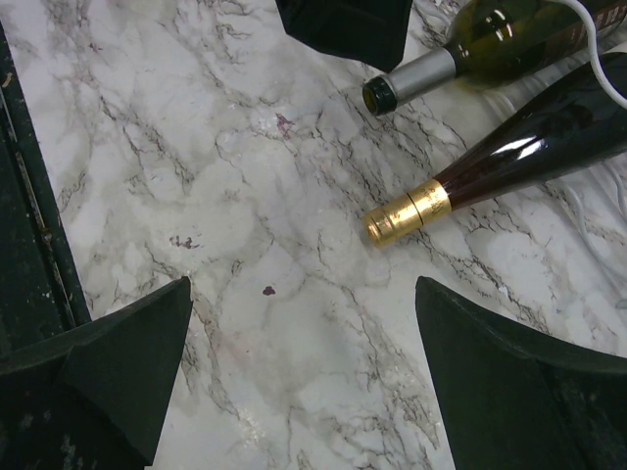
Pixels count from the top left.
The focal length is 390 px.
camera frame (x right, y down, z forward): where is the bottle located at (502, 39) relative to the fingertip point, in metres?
(0.144, -0.168, 0.134)
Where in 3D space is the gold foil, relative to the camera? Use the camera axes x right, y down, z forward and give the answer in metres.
(0.079, -0.024, 0.282)
